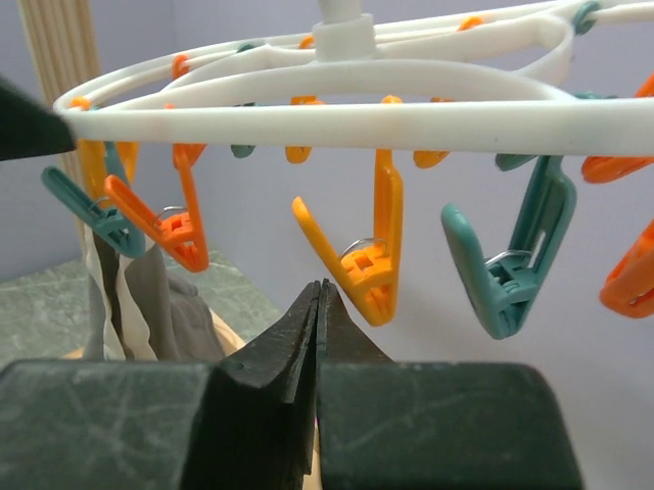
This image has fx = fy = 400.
Moving forward 30 mm along where it's aimed, does the hand stay short of the teal pin at (97, 214)? Answer yes or no. Yes.
The teal pin at (97, 214), left or right of the fingertips, and how much? Tell me briefly. Approximately 105 mm to the left.
